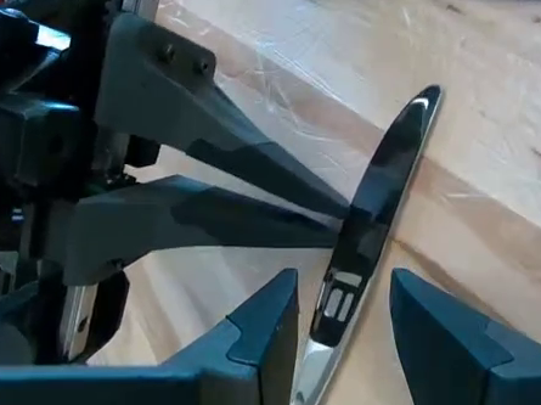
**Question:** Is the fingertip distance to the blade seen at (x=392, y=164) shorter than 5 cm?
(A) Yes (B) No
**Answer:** (A) Yes

